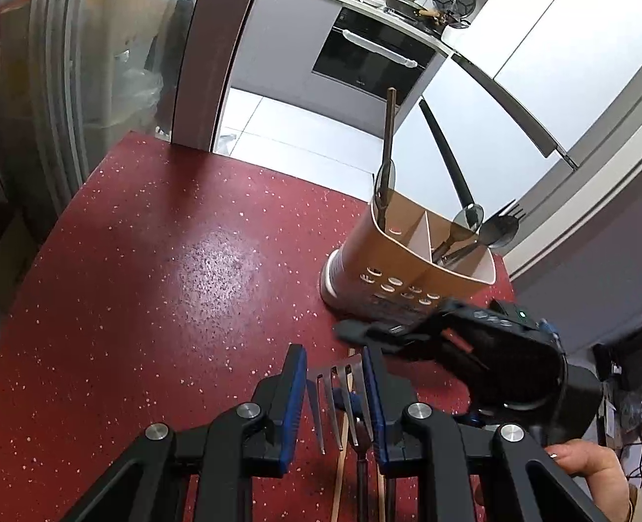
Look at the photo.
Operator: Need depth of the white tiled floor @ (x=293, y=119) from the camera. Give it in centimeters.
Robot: 139.3 centimeters.
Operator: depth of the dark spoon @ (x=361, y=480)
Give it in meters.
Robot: 0.176 meters.
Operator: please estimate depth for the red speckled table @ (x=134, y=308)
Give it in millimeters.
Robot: 183 millimeters.
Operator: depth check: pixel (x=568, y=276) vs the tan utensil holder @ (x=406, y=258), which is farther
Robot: Pixel (x=568, y=276).
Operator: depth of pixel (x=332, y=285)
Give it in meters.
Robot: 0.240 meters.
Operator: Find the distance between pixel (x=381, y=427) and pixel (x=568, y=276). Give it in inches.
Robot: 26.0 inches.
